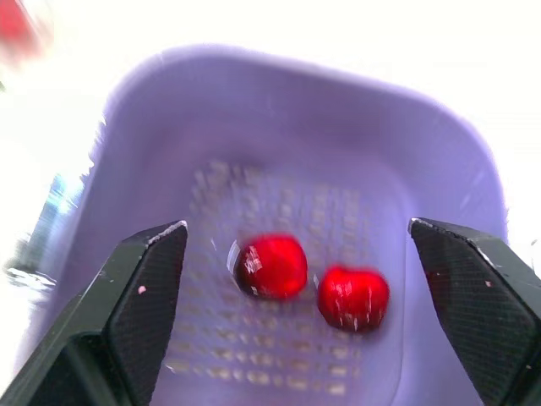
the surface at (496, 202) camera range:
11.9 centimeters
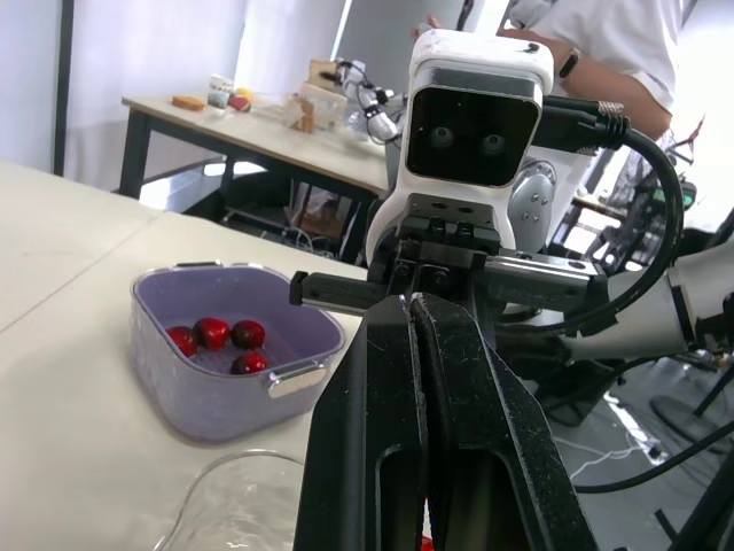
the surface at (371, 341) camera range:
7.1 centimeters
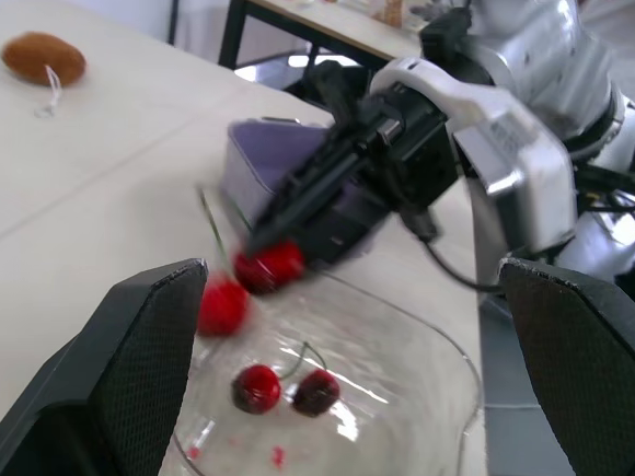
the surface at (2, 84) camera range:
47.0 centimeters
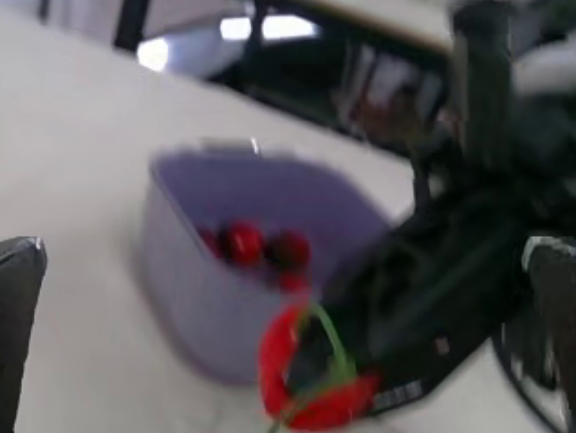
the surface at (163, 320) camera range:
41.0 centimeters
